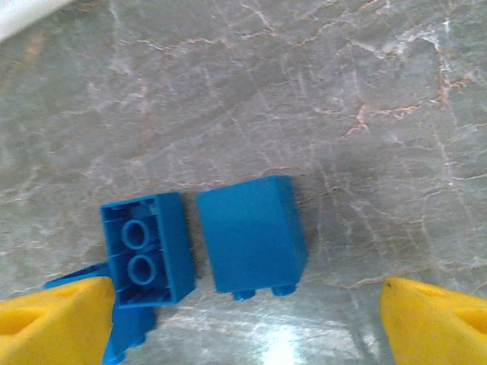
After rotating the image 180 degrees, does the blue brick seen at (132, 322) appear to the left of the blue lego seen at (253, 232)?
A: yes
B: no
B: no
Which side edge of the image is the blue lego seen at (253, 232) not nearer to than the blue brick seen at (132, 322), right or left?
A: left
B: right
A: left
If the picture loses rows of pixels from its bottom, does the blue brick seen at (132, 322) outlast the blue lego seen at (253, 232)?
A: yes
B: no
B: no
